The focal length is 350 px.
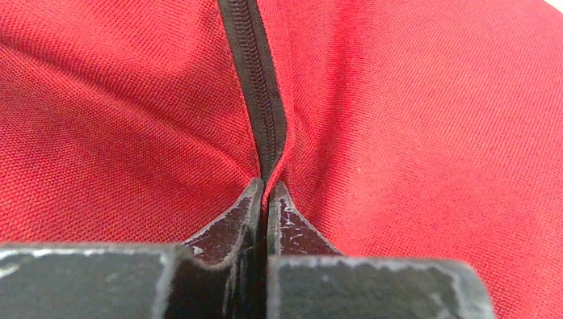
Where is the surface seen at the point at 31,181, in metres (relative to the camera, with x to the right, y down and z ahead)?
(-0.092, 0.008, 0.129)

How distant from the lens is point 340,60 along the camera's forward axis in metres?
0.171

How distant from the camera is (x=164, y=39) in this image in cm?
14.6

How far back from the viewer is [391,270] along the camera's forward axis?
0.033m

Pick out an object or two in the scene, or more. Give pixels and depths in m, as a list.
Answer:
- black zipper (253, 58): 0.141 m

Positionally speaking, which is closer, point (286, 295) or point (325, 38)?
point (286, 295)

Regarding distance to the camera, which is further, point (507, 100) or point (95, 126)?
point (507, 100)

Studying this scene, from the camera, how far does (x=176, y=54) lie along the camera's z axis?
0.145m

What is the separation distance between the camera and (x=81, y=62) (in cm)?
14.0

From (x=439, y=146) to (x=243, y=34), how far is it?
3.91 inches

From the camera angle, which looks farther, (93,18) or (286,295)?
(93,18)

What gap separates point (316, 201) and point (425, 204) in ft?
0.154

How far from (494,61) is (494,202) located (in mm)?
71

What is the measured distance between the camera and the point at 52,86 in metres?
0.140

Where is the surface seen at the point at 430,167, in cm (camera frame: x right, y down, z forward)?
(6.6, 0.4, 15.4)

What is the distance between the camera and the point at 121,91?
5.62 inches

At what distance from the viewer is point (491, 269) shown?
0.474 feet

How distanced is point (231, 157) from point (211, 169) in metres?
0.010
